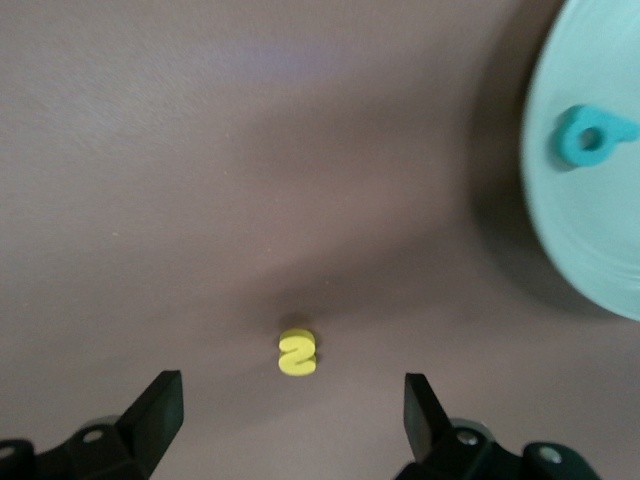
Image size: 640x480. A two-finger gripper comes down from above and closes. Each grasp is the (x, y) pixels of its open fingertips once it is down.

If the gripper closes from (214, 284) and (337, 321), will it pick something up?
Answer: No

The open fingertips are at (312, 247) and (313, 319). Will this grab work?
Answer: No

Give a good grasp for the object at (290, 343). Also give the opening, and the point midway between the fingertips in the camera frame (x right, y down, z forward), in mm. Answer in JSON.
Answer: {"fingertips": [[258, 349], [333, 348]], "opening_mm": 41, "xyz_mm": [-14, 58, 209]}

